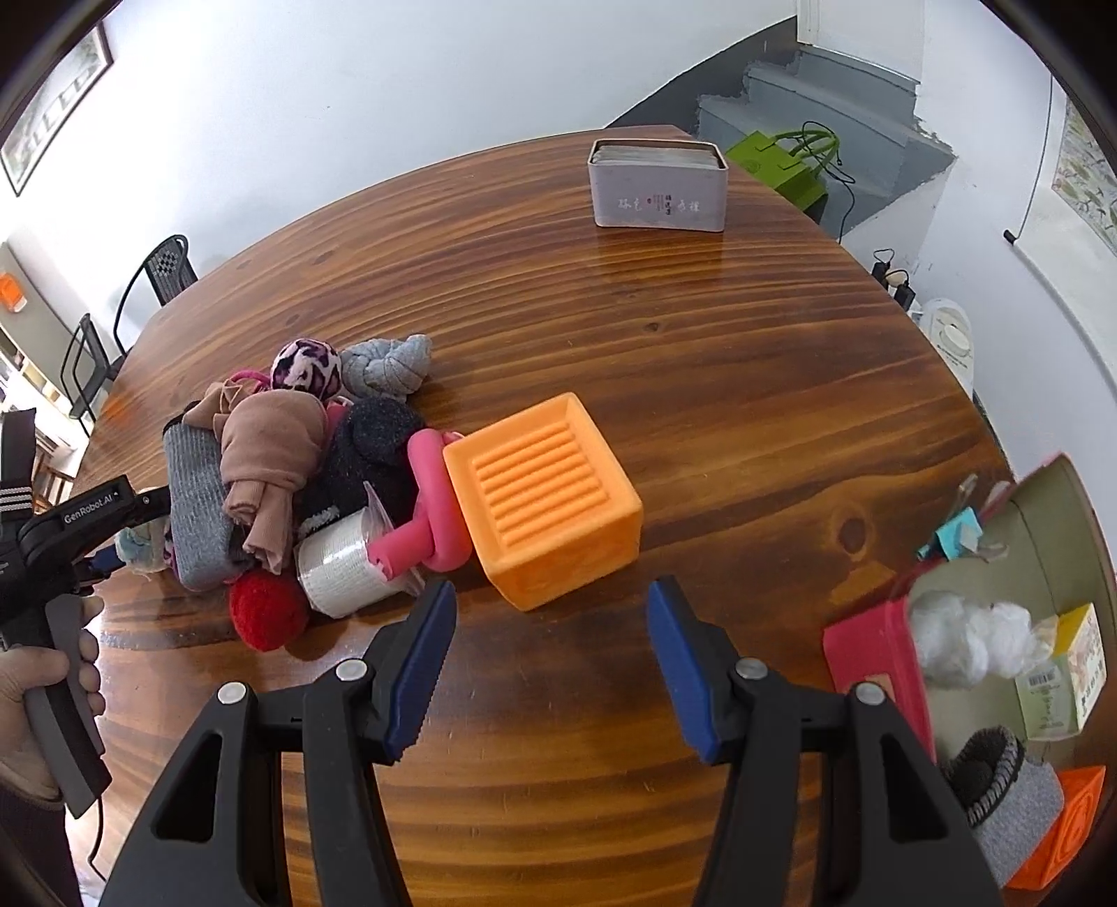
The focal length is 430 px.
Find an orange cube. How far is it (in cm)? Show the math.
Position in the image: (552, 511)
Edges: (470, 535), (620, 466)
Span in pixels = √((620 − 470)² + (535 − 466)²) = 165 px
True span ≈ 5.3 cm
Depth = focal length × true span / span in pixels = 430 × 5.3 / 165 = 13.8 cm
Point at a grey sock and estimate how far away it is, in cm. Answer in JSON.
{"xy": [211, 555], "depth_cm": 14.4}
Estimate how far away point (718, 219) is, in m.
0.28
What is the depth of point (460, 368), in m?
0.25
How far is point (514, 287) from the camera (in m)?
0.28
